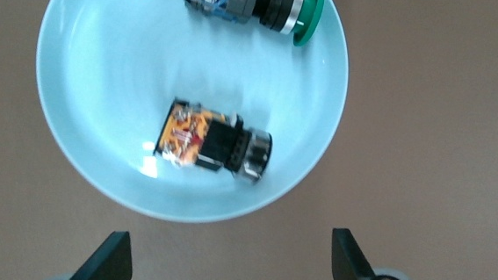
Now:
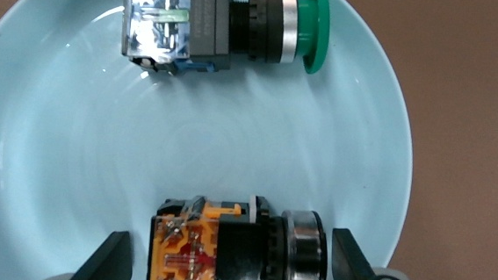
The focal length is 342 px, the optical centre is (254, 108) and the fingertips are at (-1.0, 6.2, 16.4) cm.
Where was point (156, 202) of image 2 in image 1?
[169, 96]
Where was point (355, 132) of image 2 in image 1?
[310, 93]
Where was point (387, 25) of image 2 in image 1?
[356, 29]
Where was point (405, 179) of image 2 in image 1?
[330, 130]
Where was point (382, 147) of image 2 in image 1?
[324, 107]
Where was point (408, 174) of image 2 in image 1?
[334, 128]
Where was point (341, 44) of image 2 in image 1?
[322, 33]
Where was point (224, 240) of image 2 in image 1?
[212, 132]
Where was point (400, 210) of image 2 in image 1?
[322, 147]
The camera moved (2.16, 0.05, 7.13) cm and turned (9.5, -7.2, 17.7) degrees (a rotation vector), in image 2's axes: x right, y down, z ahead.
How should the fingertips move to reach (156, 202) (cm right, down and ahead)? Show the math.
In image 1: (169, 96)
Lens distortion: small
With the camera's turn undone = (169, 96) rotated by (-9.5, 7.2, -17.7) degrees = (221, 172)
Shift in x = 221 - 156 = 65 px
Pixels from centre = 221 - 254 = -33 px
Depth = (focal length · move right - pixels from centre · move ahead) / shift = (342 · 2.16 - (-33) · 7.13) / 65 = (738.72 - (-235.29)) / 65 = 974.01 / 65 = 15.0 cm
Right of the camera = (x - centre x) · depth / focal length = (156 - 254) · 15.0 / 342 = -4.3 cm
Down from the camera = (y - centre y) · depth / focal length = (202 - 108) · 15.0 / 342 = 4.1 cm
Offset = (right, down, depth) - fingertips = (-4.3, 4.1, 15.0) - (-1.0, 6.2, 16.4) = (-3.3, -2.1, -1.4) cm
Between the fingers? no
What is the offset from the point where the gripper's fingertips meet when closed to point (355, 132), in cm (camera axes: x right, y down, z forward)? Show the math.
In image 1: (310, 93)
Lens distortion: small
With the camera's turn undone = (310, 93) rotated by (-9.5, 7.2, -17.7) degrees = (356, 126)
Shift in y = 126 - 132 = -6 px, too small to triangulate
Depth by eye ≈ 15.9 cm
Right of the camera = (x - centre x) · depth / focal length = (355 - 254) · 15.9 / 342 = 4.7 cm
Down from the camera = (y - centre y) · depth / focal length = (132 - 108) · 15.9 / 342 = 1.1 cm
Offset = (right, down, depth) - fingertips = (4.7, 1.1, 15.9) - (-1.0, 6.2, 16.4) = (5.7, -5.1, -0.5) cm
Between the fingers? no
